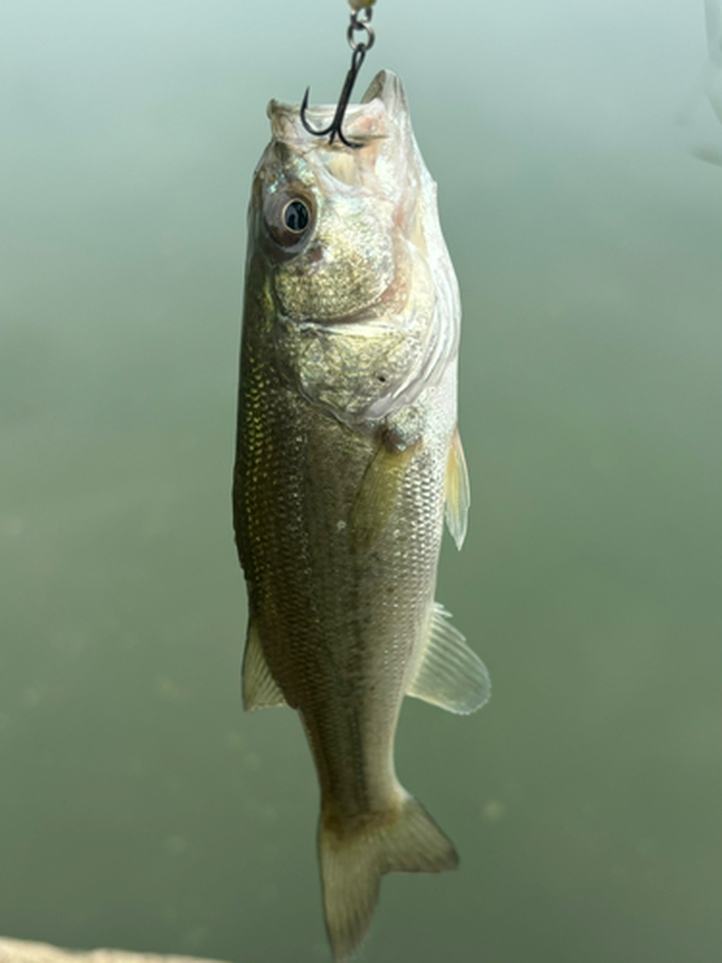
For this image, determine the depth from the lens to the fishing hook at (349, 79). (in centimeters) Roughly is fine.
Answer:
It's roughly 29 centimeters from the lens.
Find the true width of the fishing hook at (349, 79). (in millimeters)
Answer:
It measures about 12 millimeters.
